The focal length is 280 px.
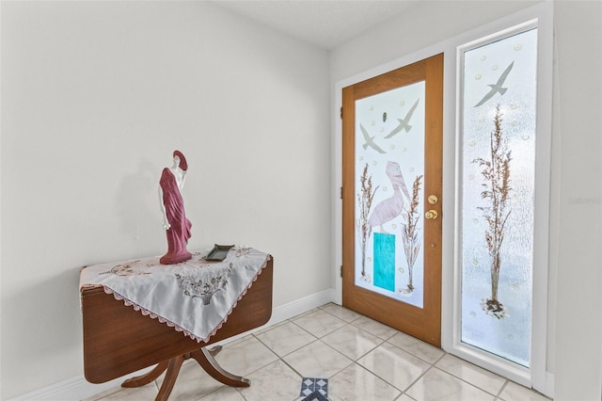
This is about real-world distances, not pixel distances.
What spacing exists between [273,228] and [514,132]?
5.87ft

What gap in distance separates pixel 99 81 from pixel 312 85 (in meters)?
1.66

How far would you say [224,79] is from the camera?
2.05 meters

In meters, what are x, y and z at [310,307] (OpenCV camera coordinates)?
(0.09, 1.01, 2.65)

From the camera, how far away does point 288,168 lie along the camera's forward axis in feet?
8.05

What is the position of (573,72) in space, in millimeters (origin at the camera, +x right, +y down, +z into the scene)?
(716, -335, 733)

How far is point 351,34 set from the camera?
95.7 inches

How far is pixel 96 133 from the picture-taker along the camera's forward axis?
1587mm

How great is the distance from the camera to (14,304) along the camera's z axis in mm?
1394

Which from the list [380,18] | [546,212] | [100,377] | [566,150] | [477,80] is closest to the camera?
[566,150]

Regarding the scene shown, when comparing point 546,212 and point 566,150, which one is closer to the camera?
point 566,150

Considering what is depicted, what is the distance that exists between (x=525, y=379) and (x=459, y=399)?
17.4 inches

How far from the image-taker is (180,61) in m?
1.85

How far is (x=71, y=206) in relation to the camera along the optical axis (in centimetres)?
153

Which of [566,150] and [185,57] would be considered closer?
[566,150]

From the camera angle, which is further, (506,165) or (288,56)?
(288,56)

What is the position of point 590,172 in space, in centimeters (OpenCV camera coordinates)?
(73, -7, 70)

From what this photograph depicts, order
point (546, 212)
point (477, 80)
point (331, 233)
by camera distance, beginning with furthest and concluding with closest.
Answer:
point (331, 233)
point (477, 80)
point (546, 212)

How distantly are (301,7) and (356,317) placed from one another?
2554mm

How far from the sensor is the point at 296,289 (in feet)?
8.36

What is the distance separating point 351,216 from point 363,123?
2.79 feet

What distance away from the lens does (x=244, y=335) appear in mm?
2195

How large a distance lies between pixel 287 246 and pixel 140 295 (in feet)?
4.32
